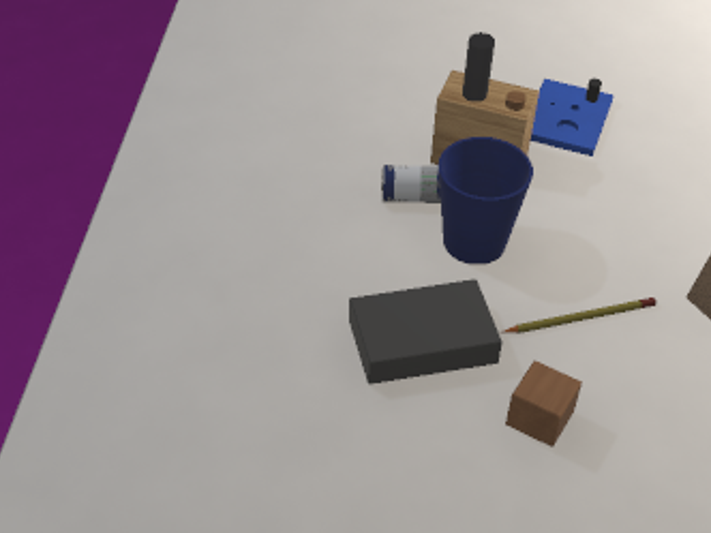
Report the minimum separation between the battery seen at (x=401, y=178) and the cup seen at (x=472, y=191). roughly 14 mm
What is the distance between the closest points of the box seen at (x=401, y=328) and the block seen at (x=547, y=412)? roughly 33 mm
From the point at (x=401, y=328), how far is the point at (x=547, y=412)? roughly 135 mm
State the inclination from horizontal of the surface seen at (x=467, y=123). roughly 90 deg
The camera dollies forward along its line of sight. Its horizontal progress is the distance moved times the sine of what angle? roughly 43 deg
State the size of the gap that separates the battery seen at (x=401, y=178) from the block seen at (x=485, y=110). roughly 24 mm
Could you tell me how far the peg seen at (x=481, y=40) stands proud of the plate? roughly 58 mm
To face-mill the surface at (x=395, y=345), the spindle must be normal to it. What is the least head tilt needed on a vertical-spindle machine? roughly 1 deg
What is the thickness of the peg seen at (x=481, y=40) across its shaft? roughly 23 mm
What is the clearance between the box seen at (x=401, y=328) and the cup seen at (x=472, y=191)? roughly 38 mm
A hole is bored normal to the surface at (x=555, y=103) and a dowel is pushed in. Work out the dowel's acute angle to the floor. roughly 90 deg
